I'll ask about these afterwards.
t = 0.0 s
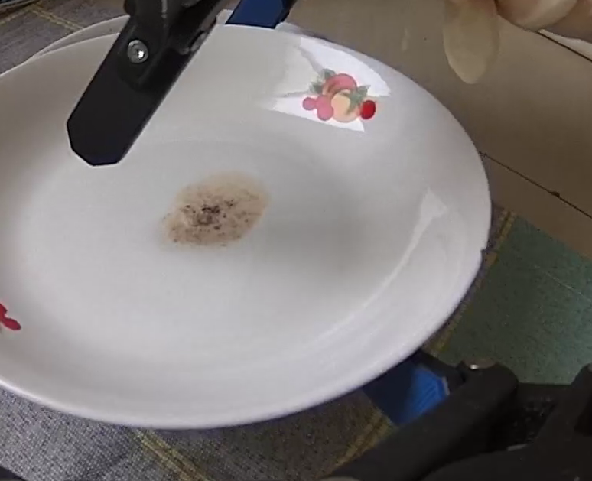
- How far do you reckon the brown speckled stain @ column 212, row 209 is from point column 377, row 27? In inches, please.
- About 9.0 inches
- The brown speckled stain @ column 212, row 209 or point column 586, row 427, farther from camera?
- The brown speckled stain @ column 212, row 209
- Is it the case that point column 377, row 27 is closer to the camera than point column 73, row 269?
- No
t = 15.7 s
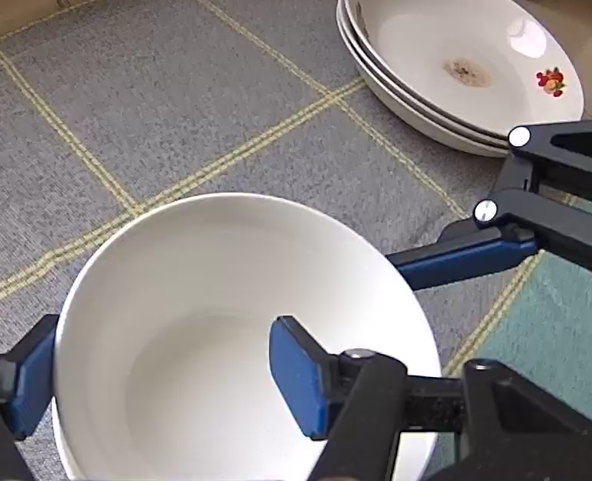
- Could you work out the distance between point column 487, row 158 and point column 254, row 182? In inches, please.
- About 6.4 inches
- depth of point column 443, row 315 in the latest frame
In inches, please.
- About 11.0 inches
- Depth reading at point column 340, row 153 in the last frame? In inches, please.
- About 12.7 inches
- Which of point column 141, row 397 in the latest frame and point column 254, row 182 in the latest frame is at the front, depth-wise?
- Point column 141, row 397 in the latest frame
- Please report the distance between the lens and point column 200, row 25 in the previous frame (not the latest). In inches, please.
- About 4.7 inches
